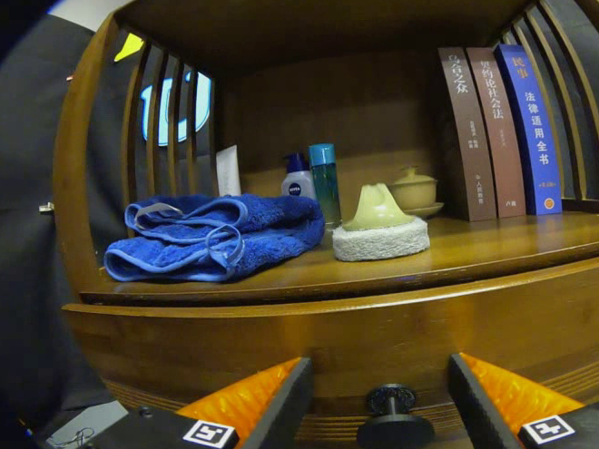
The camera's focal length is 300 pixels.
closer: pixel [190, 92] or the dark round knob @ [393, 421]: dark round knob @ [393, 421]
closer: the countertop @ [517, 245] or the folded blue towel @ [212, 234]: countertop
closer: the wooden cabinet @ [373, 330] or the taller teal bottle @ [325, 180]: wooden cabinet
closer: pixel [183, 231] or the saucer @ [427, 211]: pixel [183, 231]
